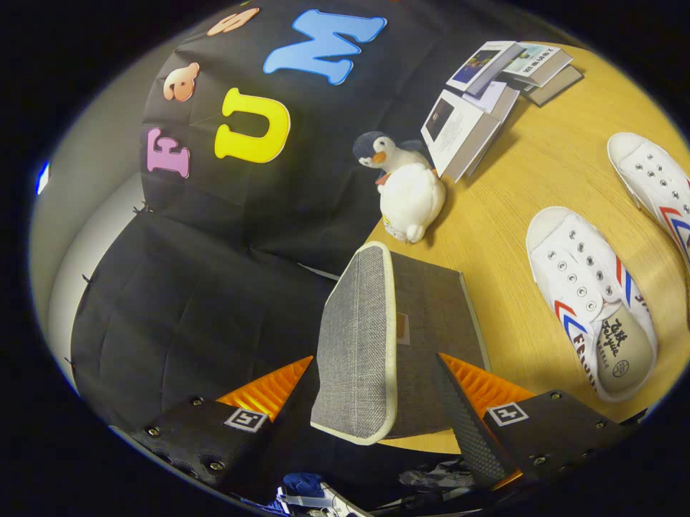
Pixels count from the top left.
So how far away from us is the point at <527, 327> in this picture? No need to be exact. 208 mm.
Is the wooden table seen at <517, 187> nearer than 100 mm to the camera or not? No.
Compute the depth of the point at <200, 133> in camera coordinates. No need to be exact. 696 mm.
